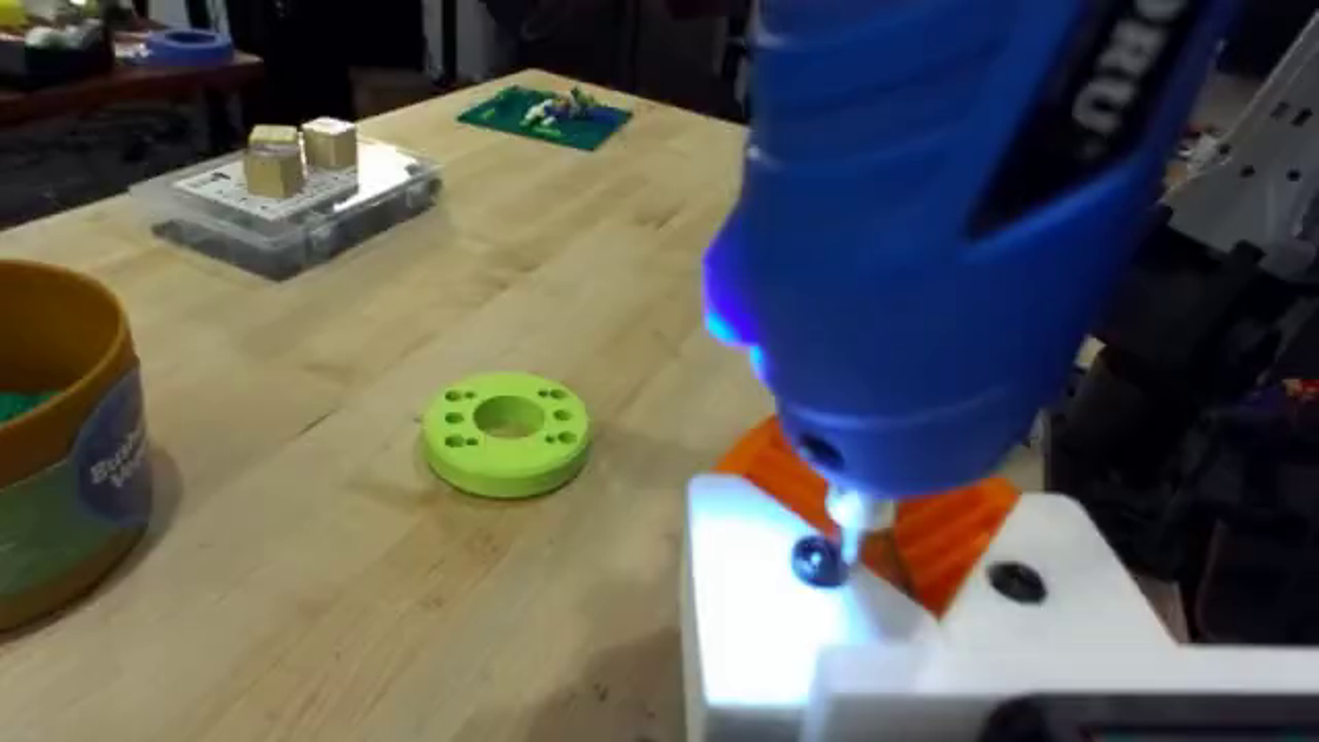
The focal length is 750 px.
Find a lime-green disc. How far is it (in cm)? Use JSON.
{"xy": [505, 429], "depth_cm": 41.8}
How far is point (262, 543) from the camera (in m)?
0.340
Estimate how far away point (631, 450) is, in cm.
42.7
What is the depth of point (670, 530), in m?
0.380
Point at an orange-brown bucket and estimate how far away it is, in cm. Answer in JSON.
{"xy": [50, 464], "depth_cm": 26.9}
